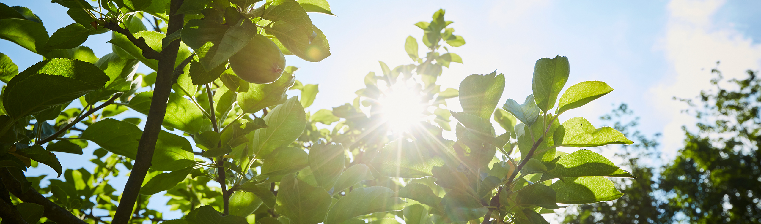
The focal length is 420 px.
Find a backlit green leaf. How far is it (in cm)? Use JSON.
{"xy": [584, 166], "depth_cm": 33.2}
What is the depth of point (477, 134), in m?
0.330
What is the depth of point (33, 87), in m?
0.291
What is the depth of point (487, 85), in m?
0.345
